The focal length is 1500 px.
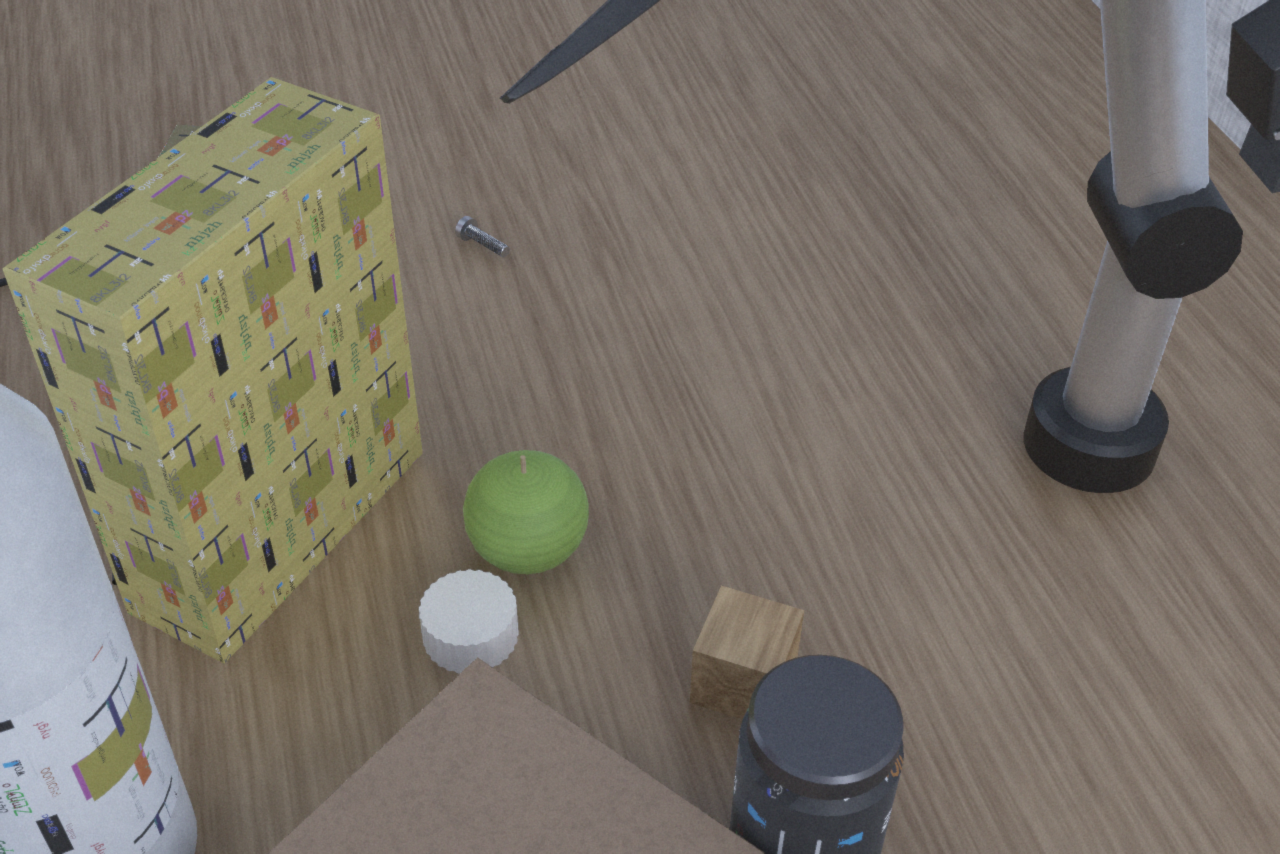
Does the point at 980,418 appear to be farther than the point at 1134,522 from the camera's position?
Yes

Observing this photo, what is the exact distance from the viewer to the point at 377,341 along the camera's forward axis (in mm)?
728

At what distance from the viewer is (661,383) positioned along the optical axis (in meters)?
0.855

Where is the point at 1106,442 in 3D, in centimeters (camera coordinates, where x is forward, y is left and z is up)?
(77.6, -24.2, -0.8)

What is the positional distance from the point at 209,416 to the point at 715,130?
513mm

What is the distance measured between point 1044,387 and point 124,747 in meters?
0.499

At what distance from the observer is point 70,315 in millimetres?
577

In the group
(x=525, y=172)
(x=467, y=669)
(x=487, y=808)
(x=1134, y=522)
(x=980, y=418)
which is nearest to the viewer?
(x=487, y=808)

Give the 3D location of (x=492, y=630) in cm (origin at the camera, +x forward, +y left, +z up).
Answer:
(70.0, 6.9, -9.5)

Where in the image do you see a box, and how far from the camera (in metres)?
(230, 358), 0.629 metres

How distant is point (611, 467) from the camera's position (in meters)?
0.807

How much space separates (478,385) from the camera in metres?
0.852

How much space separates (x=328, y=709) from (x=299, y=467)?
0.114 metres

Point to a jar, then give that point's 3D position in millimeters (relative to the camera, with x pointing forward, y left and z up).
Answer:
[818,759], at (563, -67, -125)

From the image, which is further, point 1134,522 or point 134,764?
point 1134,522

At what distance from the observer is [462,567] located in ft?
2.479

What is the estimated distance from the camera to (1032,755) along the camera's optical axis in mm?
681

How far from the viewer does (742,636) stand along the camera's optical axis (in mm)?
677

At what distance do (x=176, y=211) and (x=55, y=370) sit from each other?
82mm
